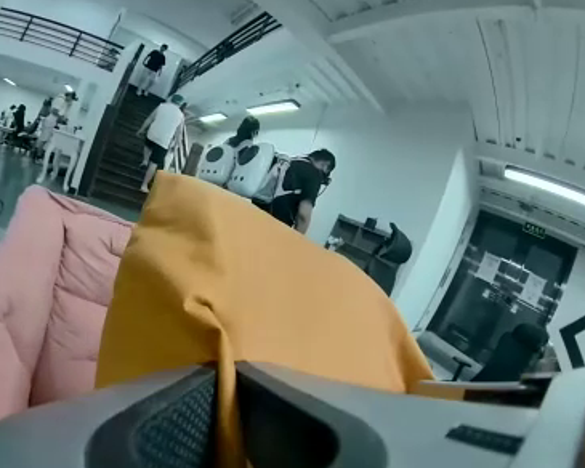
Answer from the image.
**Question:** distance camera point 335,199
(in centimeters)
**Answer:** 300.0 centimeters.

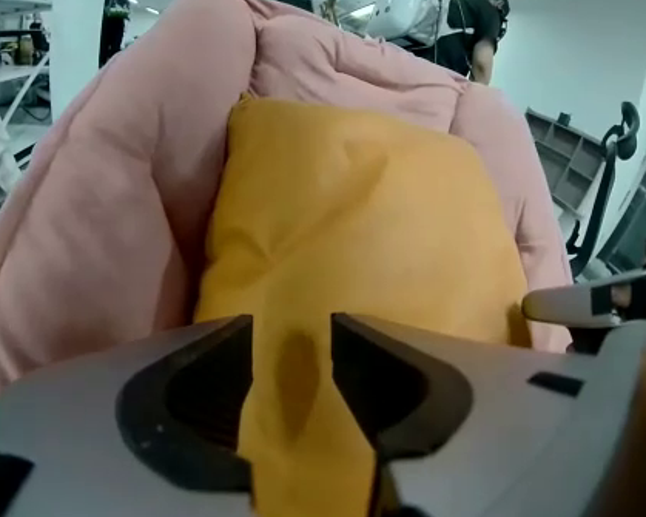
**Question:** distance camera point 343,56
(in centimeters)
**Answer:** 25.4 centimeters.

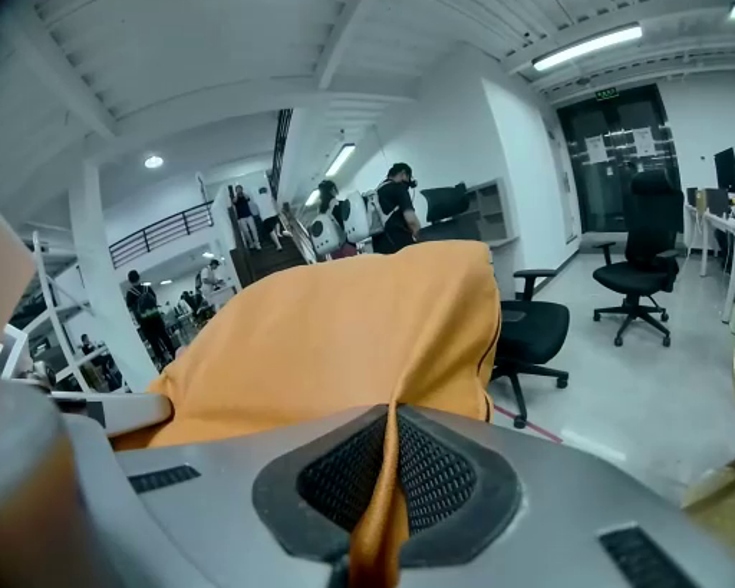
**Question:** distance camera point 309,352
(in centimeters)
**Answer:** 14.3 centimeters.

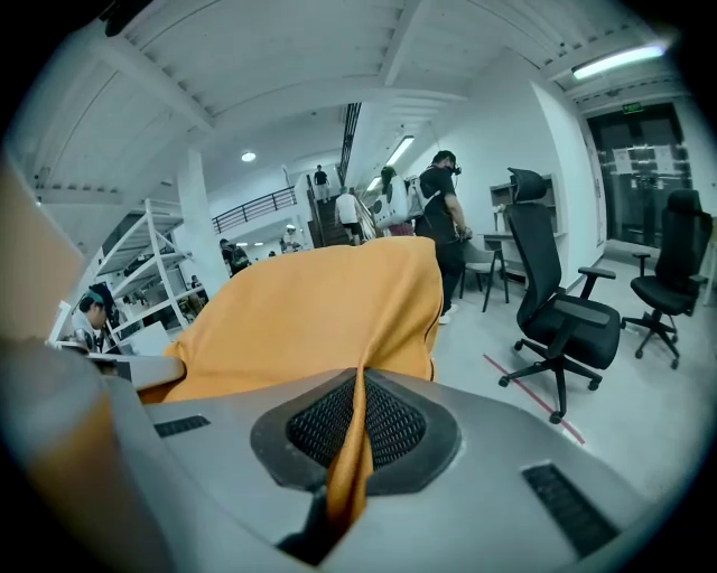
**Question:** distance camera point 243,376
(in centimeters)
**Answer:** 12.5 centimeters.

